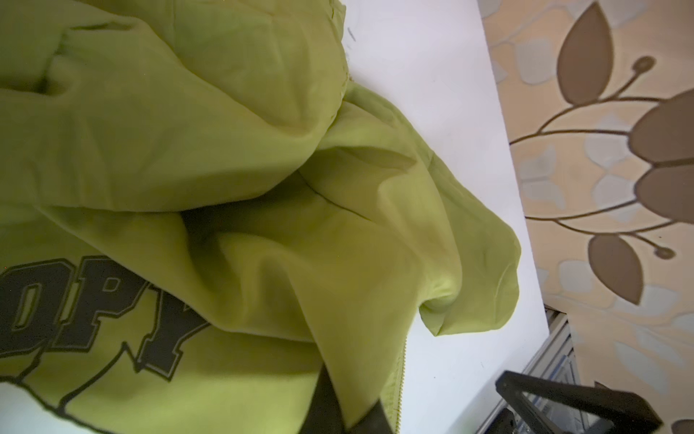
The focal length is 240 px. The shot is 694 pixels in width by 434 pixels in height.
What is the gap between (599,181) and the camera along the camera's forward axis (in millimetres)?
354

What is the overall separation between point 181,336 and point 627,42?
51.3cm

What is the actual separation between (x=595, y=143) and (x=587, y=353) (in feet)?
1.220

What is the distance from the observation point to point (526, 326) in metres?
0.398

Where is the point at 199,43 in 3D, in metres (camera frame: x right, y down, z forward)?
(-0.083, -0.091, 0.136)

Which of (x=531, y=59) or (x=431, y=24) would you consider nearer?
(x=431, y=24)

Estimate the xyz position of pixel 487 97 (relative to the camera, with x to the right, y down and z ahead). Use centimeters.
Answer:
(20.0, -16.0, 34.5)

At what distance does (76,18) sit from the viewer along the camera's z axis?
109 millimetres

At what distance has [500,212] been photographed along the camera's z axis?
36.1 centimetres

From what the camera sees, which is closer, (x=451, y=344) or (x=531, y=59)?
(x=451, y=344)

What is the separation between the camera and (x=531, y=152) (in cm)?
41.0

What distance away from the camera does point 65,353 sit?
4.16 inches

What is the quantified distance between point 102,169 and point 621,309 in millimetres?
643

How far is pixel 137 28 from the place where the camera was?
115mm

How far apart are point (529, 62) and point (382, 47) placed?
26.5 centimetres

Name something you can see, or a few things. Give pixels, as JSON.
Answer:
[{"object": "pale zipper teeth", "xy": [403, 361]}]

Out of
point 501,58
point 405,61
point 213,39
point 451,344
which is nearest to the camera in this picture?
point 213,39

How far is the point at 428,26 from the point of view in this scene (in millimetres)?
295
